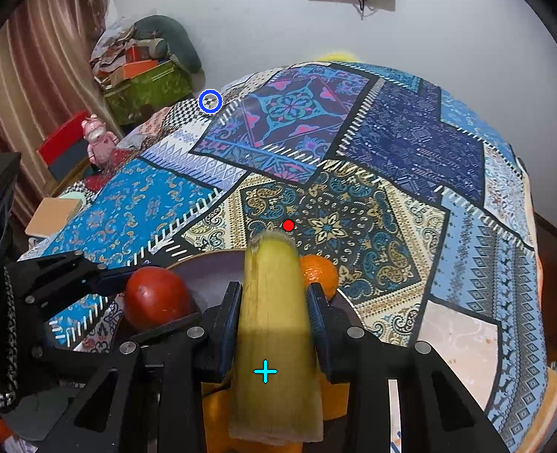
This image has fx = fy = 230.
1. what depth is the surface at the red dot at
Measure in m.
0.218
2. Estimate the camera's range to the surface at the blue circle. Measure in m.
0.667
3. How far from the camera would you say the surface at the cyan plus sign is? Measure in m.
0.074
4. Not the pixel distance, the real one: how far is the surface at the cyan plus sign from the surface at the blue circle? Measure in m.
0.795
